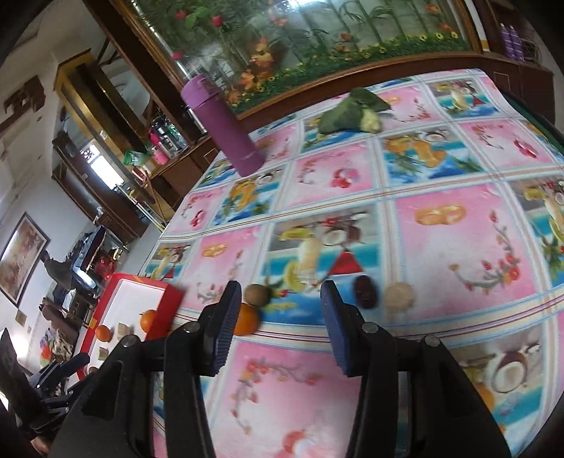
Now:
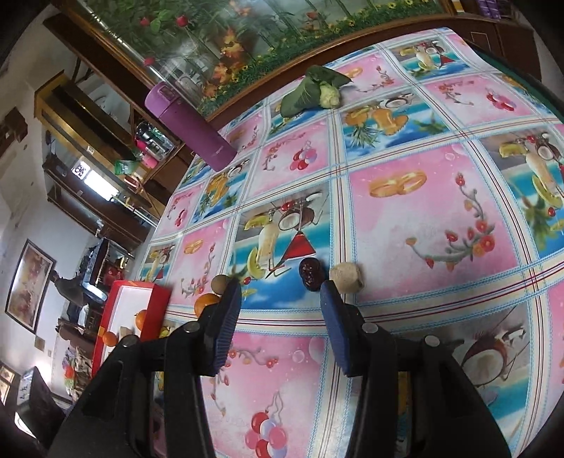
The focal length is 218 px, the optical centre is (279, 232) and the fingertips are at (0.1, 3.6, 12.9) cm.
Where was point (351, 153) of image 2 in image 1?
[395, 179]
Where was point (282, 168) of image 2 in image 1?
[321, 184]
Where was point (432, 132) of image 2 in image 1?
[469, 170]
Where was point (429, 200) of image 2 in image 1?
[468, 232]
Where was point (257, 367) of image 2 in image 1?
[295, 384]
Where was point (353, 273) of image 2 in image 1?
[406, 293]
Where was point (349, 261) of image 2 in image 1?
[399, 282]
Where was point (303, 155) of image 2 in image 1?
[344, 174]
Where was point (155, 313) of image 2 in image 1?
[163, 315]
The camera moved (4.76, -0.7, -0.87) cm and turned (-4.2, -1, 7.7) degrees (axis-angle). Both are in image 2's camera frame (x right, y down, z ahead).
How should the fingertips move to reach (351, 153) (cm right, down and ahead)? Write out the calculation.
Match in image 1: (395, 179)
Lens distortion: too large to triangulate
Depth: about 22.1 cm
Right of the camera: about 8.1 cm
Down from the camera: about -8.8 cm
From the fingertips = (right, down, depth) - fingertips = (8.1, -8.8, 22.1) - (0.1, 3.6, 12.9) = (8.0, -12.4, 9.2) cm
If I closed now, would that point be between the fingertips? no
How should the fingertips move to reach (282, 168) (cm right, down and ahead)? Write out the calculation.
Match in image 1: (321, 184)
Lens distortion: small
With the camera's turn undone = (321, 184) rotated by (4.2, 1, -7.7) degrees = (318, 161)
Shift in x = 318 - 282 = 36 px
Pixels from centre = 318 - 279 = 39 px
Depth = (focal length * move right - pixels from centre * move ahead) / shift = (218 * 4.76 - 39 * (-0.87)) / 36 = (1037.68 - (-33.93)) / 36 = 1071.61 / 36 = 29.8 cm
Right of the camera: about 0.4 cm
Down from the camera: about -9.0 cm
From the fingertips = (right, down, depth) - fingertips = (0.4, -9.0, 29.8) - (0.1, 3.6, 12.9) = (0.3, -12.6, 16.9) cm
If I closed now, would that point be between the fingertips? no
